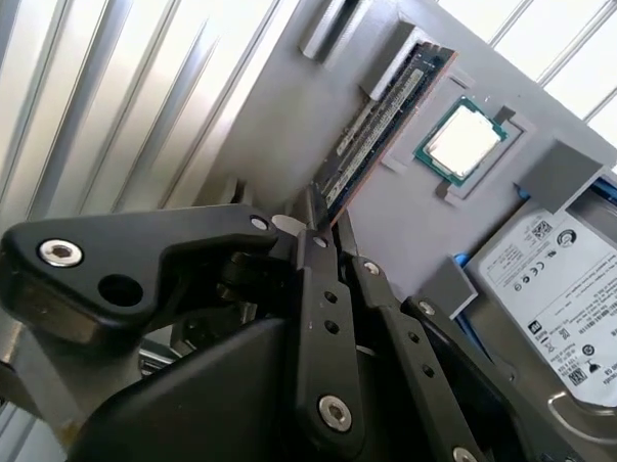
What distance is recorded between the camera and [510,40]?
0.674 feet

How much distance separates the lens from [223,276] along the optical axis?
0.10m

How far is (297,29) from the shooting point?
0.19 m

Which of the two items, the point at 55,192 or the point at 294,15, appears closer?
the point at 294,15

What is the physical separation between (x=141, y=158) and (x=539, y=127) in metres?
0.22

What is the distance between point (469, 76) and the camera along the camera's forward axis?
206mm

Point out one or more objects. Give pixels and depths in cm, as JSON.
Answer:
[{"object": "hard drive", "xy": [561, 293], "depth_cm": 20.3}, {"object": "grey holder", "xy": [275, 120], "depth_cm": 21.0}, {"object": "square processor chip", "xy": [460, 139], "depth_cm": 21.2}]

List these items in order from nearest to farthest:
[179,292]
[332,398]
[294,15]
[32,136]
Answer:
1. [332,398]
2. [179,292]
3. [294,15]
4. [32,136]

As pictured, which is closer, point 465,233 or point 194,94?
point 194,94

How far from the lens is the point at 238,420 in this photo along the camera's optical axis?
2.42 inches

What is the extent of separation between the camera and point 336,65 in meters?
0.20

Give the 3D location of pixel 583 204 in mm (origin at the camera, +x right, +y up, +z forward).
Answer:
(144, 14, 212)

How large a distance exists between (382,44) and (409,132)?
0.04 m

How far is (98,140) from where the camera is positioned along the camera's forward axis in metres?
0.21

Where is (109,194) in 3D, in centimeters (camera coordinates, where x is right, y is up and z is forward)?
(-11.4, 2.1, 22.9)

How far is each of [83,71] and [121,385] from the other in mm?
186

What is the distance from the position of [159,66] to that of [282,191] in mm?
90

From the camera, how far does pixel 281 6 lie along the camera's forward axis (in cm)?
18.7
